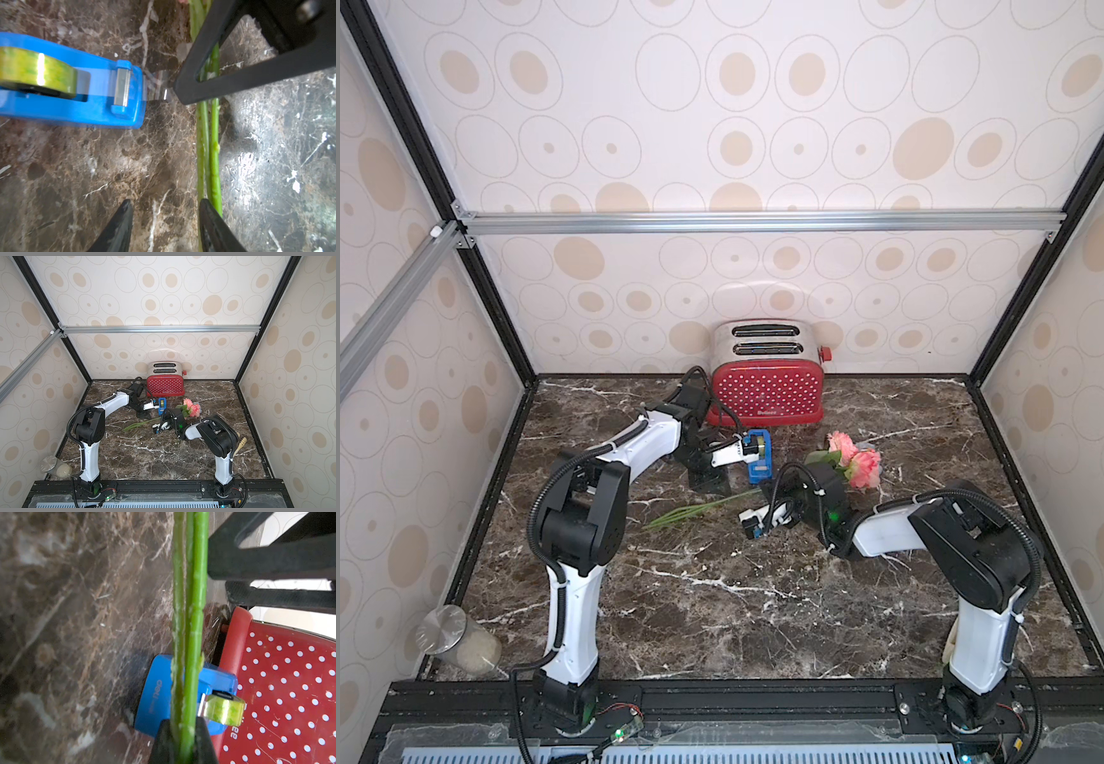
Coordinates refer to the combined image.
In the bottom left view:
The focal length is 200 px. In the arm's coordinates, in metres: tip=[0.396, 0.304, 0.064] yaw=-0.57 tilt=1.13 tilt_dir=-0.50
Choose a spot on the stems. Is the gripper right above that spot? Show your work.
Stems: pixel (195, 589)
Where the gripper would land: (109, 694)
Error right in the picture ≈ 0.006 m
Error up in the picture ≈ 0.062 m
Picture right, in the arm's axes = (cos(yaw), sin(yaw)) = (cos(-0.57), sin(-0.57)) = (0.842, -0.540)
Picture up, in the arm's axes = (-sin(yaw), cos(yaw)) = (0.540, 0.842)
Move = error right × picture right + error up × picture up = 0.006 × (0.842, -0.540) + 0.062 × (0.540, 0.842) = (0.039, 0.049) m
Target = tip + move = (0.396, 0.304) + (0.039, 0.049) = (0.435, 0.353) m
Distance to move = √(0.039² + 0.049²) = 0.063 m
Lined up (within 0.02 m)? 0.063 ≥ 0.02, so no
